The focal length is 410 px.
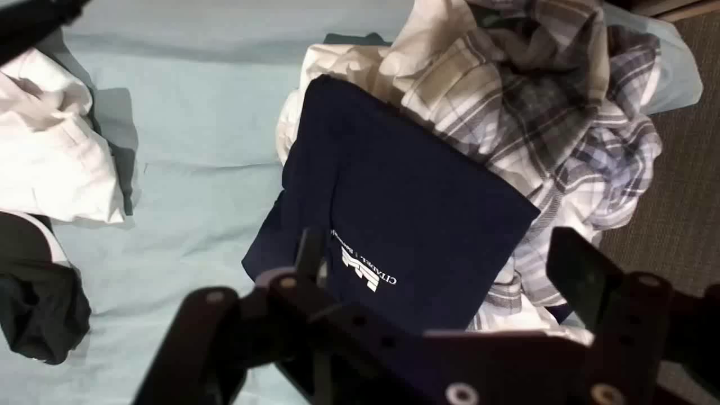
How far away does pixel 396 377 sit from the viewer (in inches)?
2.91

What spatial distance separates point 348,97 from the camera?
327mm

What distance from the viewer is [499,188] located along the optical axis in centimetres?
26.8

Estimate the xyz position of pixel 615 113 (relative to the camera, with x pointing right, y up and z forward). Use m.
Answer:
(0.173, 0.062, 0.283)

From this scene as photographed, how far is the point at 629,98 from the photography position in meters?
0.293

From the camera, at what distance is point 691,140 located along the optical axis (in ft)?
3.283

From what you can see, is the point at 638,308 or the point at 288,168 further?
the point at 288,168

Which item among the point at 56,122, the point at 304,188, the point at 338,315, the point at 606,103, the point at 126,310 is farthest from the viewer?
the point at 126,310

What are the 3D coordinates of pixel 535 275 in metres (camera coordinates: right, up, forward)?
(0.137, -0.057, 0.327)

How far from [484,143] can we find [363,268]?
0.534 feet

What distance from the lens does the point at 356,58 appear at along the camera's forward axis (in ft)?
1.177

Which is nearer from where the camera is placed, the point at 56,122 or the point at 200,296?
the point at 200,296

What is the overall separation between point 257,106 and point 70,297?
1.394 ft

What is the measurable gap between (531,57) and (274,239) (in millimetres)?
281

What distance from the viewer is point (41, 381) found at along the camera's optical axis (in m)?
0.710

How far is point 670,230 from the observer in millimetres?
1064

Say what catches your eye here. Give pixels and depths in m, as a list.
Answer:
- crumpled grey-and-white plaid garment (540, 112): 0.284 m
- bunched white garment (51, 147): 0.453 m
- dark navy garment (415, 208): 0.317 m

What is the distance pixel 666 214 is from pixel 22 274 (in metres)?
1.350
